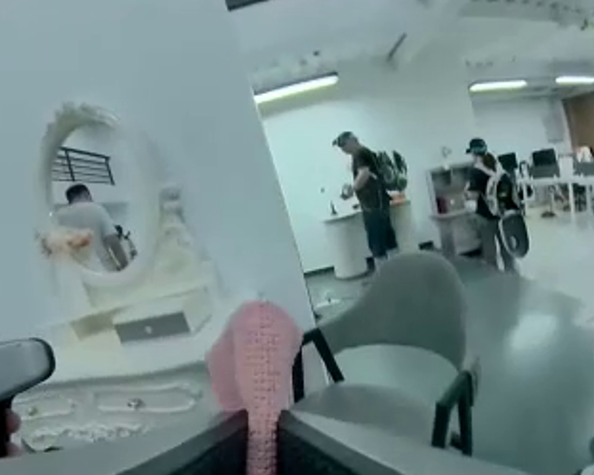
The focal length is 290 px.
Pixel (436, 313) or pixel (394, 103), which one's closer? -> Pixel (436, 313)
What is the distance between the camera and pixel (407, 342)? -> ~0.77 m
Order pixel (172, 185) and pixel (394, 60) by distance to the camera: which is closest? -> Pixel (172, 185)
What's the depth of pixel (400, 60) in this frame? -> ~3.30 m
